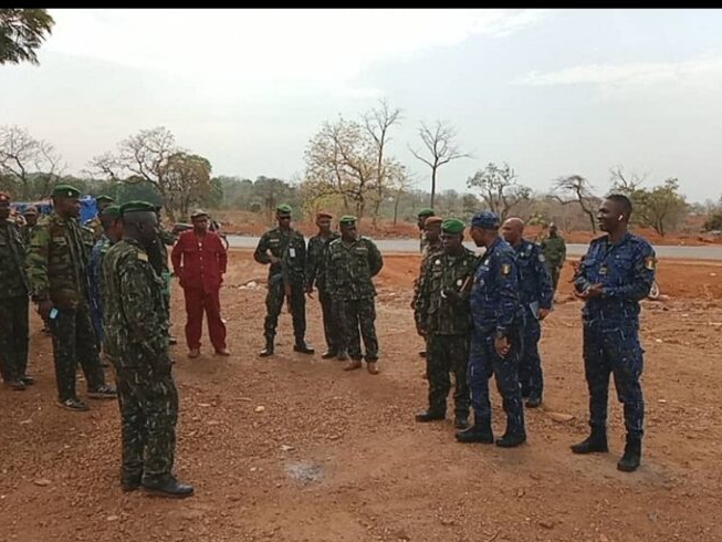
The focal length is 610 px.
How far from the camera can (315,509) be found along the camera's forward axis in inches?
141

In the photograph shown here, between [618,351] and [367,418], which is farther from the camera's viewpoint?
[367,418]

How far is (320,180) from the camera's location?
32869mm

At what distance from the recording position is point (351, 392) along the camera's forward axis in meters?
5.96

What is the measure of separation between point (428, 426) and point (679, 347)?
4.87 m

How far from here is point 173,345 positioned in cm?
774

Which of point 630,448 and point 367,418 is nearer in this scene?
point 630,448

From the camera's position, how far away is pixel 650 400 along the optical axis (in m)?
5.81

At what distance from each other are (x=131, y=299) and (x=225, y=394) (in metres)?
2.57

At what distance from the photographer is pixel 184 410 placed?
17.6 feet

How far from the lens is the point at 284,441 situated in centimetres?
469

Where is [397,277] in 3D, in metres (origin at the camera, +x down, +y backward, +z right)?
(0.17, -16.85, 1.01)

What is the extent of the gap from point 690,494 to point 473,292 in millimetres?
1897

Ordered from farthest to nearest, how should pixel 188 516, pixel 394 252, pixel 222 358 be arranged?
pixel 394 252, pixel 222 358, pixel 188 516

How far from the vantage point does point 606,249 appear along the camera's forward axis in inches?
167

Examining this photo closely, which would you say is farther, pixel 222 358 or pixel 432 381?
pixel 222 358

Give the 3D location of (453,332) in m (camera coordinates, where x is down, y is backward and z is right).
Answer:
(0.49, -4.87, 0.75)

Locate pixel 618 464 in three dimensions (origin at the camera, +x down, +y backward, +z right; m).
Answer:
(1.32, -4.16, 1.77)

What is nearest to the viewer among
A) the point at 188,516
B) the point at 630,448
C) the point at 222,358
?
the point at 188,516

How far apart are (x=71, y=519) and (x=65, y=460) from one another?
89 centimetres

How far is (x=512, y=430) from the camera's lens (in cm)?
448

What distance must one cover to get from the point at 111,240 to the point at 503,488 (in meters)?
4.15

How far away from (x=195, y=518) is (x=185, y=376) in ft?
10.2
